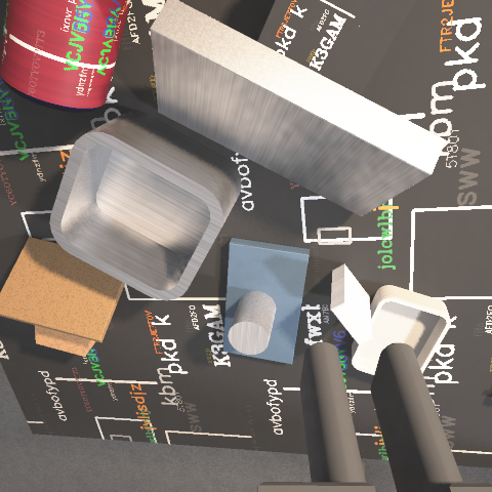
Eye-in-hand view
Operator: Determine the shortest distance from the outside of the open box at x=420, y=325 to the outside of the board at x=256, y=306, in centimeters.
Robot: 4.6
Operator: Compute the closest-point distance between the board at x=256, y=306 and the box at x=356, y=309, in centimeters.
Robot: 2.0
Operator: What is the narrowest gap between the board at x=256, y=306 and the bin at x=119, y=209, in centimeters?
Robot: 1.1
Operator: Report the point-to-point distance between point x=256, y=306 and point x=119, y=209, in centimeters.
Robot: 13.1
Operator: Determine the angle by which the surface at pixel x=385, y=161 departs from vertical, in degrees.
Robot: 42
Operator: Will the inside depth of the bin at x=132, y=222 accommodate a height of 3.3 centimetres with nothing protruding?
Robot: yes
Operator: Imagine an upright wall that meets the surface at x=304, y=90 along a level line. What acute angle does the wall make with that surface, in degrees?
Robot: 49
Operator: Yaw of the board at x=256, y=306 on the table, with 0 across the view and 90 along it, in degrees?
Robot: 86
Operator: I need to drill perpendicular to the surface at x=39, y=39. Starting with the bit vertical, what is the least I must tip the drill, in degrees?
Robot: 6
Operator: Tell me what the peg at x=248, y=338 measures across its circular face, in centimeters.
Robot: 3.1
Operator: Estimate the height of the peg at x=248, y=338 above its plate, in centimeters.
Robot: 4.1
